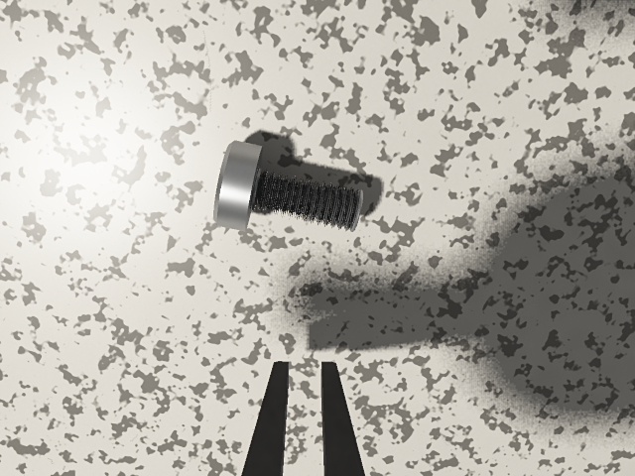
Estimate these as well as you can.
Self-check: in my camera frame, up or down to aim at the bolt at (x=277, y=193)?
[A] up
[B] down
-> [A]
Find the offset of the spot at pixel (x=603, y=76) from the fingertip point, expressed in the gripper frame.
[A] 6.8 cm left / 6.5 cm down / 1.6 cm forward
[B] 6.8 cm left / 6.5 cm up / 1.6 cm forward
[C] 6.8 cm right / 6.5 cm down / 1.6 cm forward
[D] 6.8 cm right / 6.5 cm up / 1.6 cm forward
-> [D]
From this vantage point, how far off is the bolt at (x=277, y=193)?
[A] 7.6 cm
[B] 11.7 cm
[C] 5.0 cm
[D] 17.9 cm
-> [B]
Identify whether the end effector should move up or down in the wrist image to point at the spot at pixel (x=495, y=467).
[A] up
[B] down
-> [B]
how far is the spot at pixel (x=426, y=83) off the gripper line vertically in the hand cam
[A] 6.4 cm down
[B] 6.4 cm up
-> [B]
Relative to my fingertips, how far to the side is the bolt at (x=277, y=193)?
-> 0.6 cm left
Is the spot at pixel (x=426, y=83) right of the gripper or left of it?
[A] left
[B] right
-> [B]
